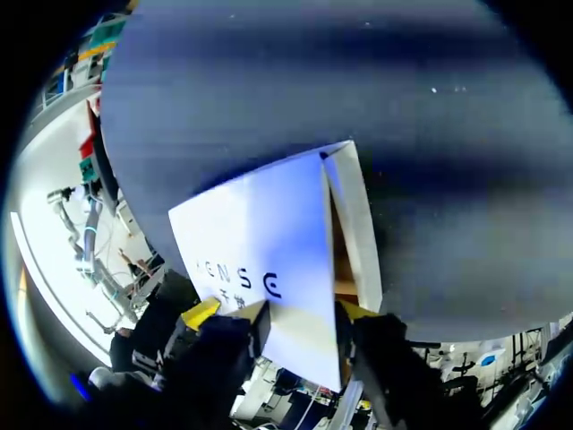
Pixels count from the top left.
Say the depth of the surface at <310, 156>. 7.1 cm or so.
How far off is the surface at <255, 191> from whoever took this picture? Estimated at 9.2 cm.
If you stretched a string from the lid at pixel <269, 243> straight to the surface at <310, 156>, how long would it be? Just about 4.8 cm.
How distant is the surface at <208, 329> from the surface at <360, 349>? Best guess: 6.5 cm.
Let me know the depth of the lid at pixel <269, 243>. That's 9.5 cm.
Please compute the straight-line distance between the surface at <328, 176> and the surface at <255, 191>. Just about 3.9 cm.
